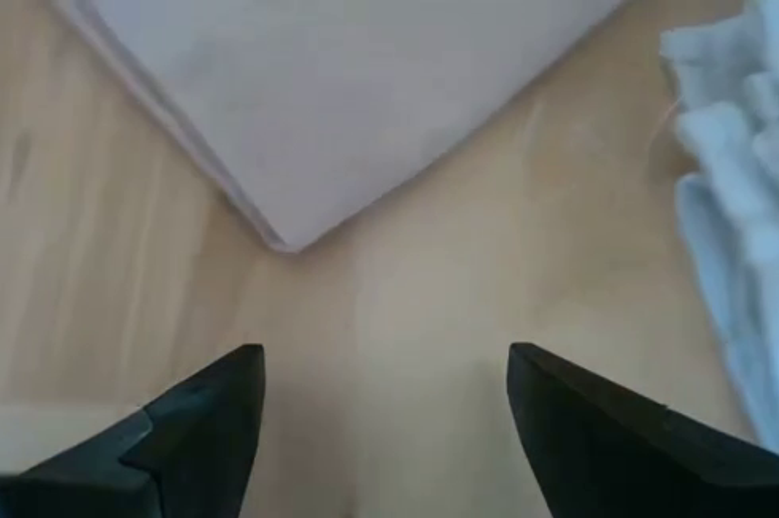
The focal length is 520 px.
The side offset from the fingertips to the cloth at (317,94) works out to 0.02 metres to the left.
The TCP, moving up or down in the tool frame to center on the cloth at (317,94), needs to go 0.06 metres up.
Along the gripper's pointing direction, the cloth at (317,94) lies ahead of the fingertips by 0.05 metres.
